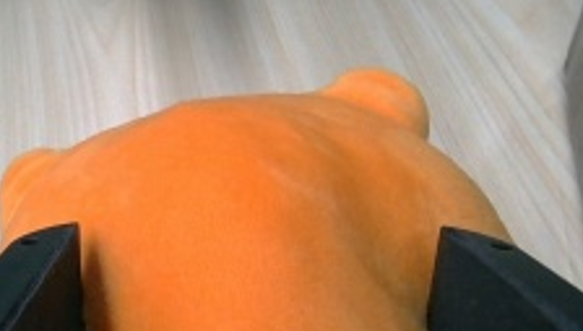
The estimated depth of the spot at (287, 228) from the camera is 0.088 metres.
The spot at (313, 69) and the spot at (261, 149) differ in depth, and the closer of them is the spot at (261, 149).
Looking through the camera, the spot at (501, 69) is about 0.237 metres away.
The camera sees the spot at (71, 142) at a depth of 0.227 metres.
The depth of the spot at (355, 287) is 0.087 metres.
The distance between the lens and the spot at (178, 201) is 0.092 metres.
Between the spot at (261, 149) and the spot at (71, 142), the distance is 0.155 metres.
